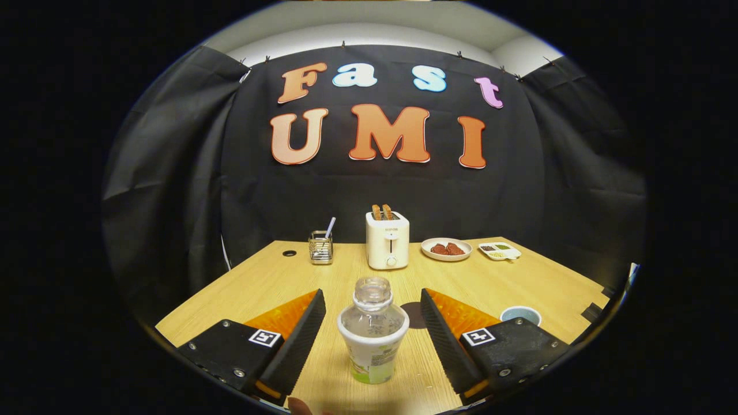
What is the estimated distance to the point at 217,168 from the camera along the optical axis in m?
0.665

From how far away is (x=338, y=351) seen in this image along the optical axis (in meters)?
0.224

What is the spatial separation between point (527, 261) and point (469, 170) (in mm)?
523

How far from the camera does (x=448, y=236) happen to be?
32.41 inches

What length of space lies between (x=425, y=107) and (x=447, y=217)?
589mm

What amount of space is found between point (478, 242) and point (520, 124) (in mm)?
867

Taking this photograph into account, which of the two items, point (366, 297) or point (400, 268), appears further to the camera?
point (400, 268)

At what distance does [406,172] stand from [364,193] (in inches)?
7.89

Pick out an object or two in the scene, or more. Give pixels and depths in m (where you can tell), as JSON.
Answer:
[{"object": "small divided dish", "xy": [499, 251], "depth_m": 0.581}, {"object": "clear plastic bottle", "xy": [373, 334]}, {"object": "dark round coaster", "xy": [414, 314], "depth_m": 0.325}, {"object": "wire holder", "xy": [320, 247]}, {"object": "white toaster", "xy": [387, 240], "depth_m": 0.499}, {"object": "wooden table", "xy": [259, 288], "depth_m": 0.377}]

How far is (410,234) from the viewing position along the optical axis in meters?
0.811

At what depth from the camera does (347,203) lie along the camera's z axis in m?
0.772

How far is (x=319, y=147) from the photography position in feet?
2.371

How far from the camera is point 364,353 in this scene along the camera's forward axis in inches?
4.95

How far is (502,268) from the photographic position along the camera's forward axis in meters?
0.467

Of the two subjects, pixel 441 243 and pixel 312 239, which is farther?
pixel 441 243

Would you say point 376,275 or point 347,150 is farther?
point 347,150

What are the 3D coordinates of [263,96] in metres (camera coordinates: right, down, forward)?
(-0.567, -0.695, 0.649)

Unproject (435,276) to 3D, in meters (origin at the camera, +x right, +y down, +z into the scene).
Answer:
(0.164, 0.193, 0.470)
